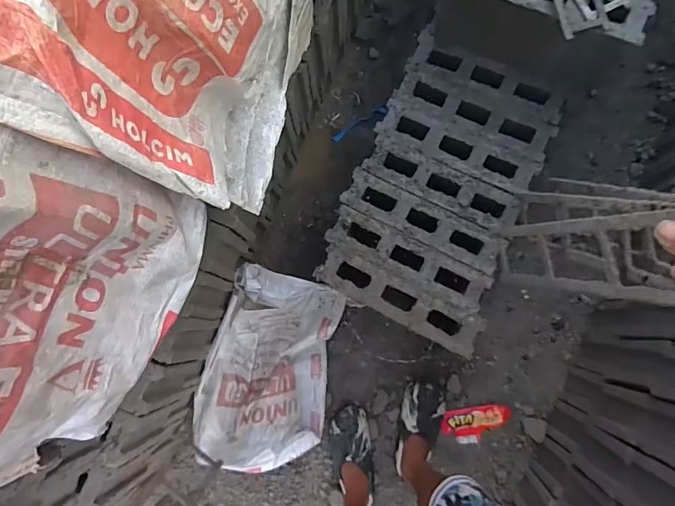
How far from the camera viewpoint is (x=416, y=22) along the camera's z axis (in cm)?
144.7

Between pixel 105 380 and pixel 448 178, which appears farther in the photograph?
pixel 448 178

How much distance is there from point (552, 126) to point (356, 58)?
2.139 feet

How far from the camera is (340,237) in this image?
1048mm

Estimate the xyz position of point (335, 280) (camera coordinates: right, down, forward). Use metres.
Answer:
(-0.005, 0.066, 1.041)

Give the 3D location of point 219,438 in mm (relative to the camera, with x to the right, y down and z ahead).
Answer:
(-328, 512, 1193)

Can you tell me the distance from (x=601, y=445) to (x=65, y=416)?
3.186 feet

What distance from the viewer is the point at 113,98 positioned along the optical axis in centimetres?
40.6

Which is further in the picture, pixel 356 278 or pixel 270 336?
pixel 270 336

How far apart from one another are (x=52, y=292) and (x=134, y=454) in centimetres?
60.1

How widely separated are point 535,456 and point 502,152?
81.6 centimetres

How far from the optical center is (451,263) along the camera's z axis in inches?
40.32

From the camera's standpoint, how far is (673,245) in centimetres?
34.1

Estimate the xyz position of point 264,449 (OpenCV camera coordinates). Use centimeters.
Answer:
(-19.4, 51.6, 113.7)

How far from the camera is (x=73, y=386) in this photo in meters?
0.495

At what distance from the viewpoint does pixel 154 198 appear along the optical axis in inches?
19.75

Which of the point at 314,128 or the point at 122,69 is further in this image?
the point at 314,128

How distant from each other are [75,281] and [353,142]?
3.360 ft

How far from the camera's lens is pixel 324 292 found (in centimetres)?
124.2

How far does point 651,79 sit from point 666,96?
0.222 ft

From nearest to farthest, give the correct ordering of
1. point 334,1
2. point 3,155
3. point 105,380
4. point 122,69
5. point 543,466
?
point 3,155
point 122,69
point 105,380
point 334,1
point 543,466

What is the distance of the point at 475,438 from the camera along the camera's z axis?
1.205 metres

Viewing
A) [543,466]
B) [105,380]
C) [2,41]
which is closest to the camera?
[2,41]
